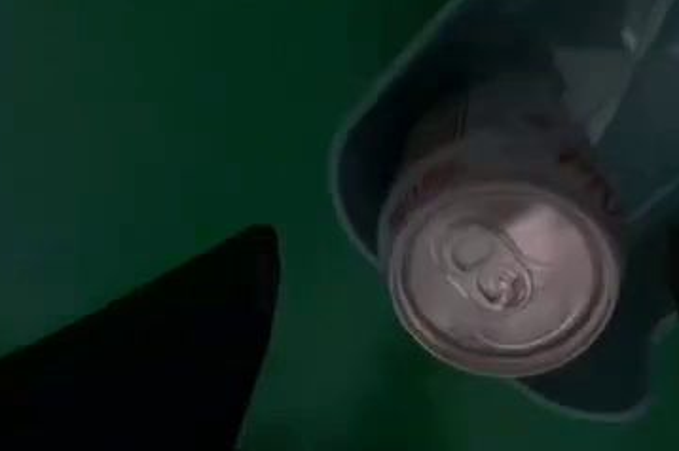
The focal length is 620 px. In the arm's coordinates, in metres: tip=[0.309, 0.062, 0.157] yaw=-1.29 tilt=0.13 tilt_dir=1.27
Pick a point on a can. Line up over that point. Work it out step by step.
Can: pixel (505, 283)
Going straight down, the gripper lands at: (471, 216)
Error right in the image ≈ 0.007 m
Error up in the image ≈ -0.015 m
Image right, in the arm's axes = (cos(yaw), sin(yaw)) = (cos(-1.29), sin(-1.29)) = (0.277, -0.961)
Image up, in the arm's axes = (-sin(yaw), cos(yaw)) = (0.961, 0.277)
Move = error right · image right + error up · image up = 0.007 · (0.277, -0.961) + (-0.015) · (0.961, 0.277) = (-0.012, -0.011) m
Target = tip + move = (0.309, 0.062) + (-0.012, -0.011) = (0.297, 0.051) m
Distance to move = √((-0.012)² + (-0.011)²) = 0.016 m
Lined up to begin with (within 0.02 m)? 0.016 < 0.02, so yes
